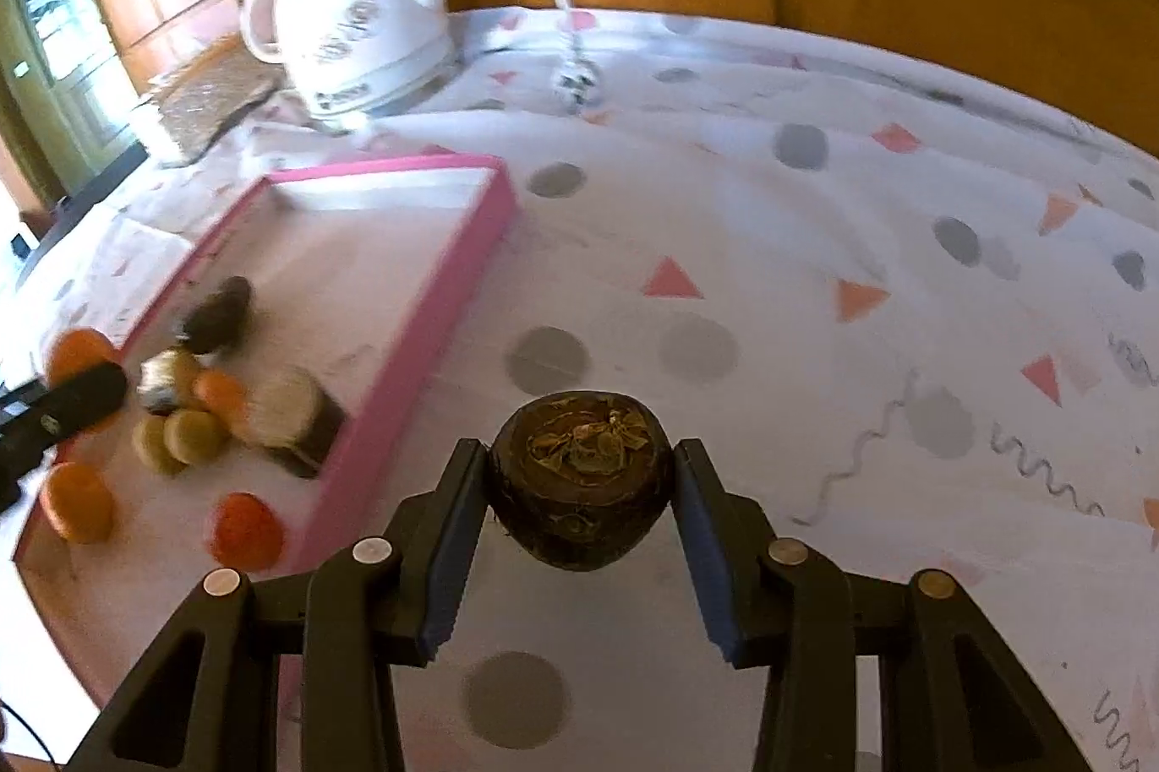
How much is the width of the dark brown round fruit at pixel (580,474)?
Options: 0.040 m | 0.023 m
0.040 m
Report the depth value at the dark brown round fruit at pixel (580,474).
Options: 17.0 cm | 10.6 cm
10.6 cm
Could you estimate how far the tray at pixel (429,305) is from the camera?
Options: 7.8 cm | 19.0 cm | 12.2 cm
19.0 cm
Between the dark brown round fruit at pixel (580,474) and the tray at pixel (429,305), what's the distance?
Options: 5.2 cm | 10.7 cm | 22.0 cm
10.7 cm
